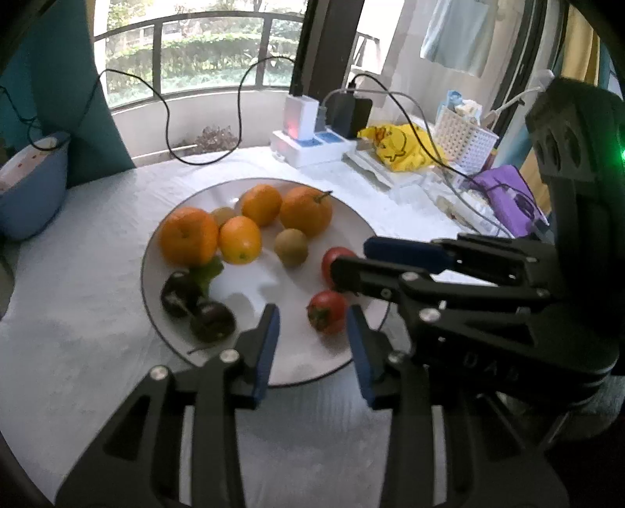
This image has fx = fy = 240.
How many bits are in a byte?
Eight
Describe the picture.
Black gripper fingers reach toward a white plate of orange, red, brownish and dark produce on a pale cloth, with cables, a power strip and a yellow bag near a window behind it.
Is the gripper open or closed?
It's open
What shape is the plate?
Round
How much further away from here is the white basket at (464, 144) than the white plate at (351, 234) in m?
0.119
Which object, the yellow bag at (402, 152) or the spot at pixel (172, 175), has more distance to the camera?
yellow bag at (402, 152)
